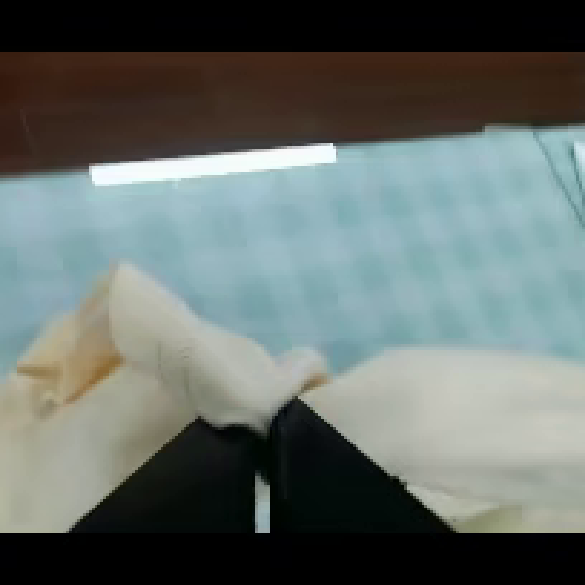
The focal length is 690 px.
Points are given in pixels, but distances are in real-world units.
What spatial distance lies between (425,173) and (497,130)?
0.181 m

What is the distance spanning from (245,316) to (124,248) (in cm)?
13.2

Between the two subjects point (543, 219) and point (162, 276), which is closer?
point (162, 276)

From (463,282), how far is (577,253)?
0.727 feet

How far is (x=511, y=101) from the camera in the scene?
1028 millimetres

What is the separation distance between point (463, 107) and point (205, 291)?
0.512m

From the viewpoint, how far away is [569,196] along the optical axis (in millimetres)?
989

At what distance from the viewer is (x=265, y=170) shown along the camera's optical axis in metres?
0.759

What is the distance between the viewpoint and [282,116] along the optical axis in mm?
806

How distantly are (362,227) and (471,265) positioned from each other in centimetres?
15.2

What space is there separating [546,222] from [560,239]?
1.18 inches

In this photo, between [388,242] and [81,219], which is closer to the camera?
[81,219]

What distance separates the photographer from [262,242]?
0.716 m

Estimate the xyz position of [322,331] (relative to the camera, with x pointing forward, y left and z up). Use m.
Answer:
(0.706, -0.031, -0.040)

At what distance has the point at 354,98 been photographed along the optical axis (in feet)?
2.874

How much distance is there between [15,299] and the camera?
577mm

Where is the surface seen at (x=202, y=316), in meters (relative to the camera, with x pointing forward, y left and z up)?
(0.652, 0.086, -0.023)

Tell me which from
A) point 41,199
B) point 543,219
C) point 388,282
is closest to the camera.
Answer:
point 41,199

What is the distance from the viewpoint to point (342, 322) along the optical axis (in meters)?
0.721

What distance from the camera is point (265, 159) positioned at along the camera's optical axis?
2.513ft

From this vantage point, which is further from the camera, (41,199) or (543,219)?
(543,219)

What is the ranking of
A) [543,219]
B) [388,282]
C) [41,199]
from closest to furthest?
[41,199] < [388,282] < [543,219]

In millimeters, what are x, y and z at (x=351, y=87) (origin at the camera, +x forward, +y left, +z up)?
(883, -75, 261)
